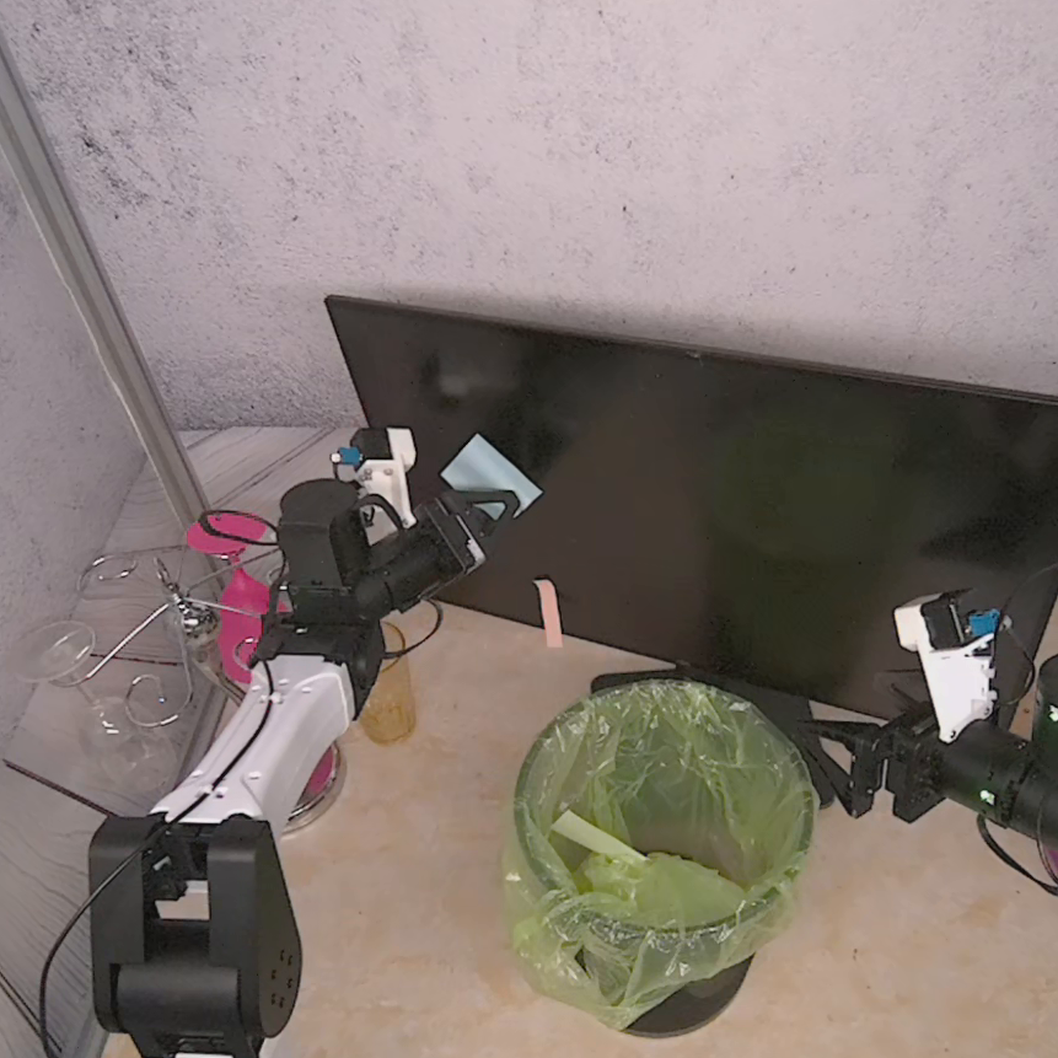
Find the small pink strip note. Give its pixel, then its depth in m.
(552, 619), 0.931 m
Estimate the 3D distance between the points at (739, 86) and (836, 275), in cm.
20.4
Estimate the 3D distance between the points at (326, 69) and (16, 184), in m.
0.304
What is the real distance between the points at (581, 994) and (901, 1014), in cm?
35.3
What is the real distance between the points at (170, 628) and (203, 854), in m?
0.392
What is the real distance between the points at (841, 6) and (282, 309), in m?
0.600
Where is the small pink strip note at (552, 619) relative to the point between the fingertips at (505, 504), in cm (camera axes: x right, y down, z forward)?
3.7, 10.2, 8.1
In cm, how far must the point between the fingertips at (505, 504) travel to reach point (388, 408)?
13.7
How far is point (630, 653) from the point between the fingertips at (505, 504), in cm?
20.6
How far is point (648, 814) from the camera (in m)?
0.890
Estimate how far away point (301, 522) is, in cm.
67.0
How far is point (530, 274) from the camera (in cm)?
94.5
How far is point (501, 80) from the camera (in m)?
0.814
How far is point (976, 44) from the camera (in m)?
0.790
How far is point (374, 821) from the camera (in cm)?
101.7
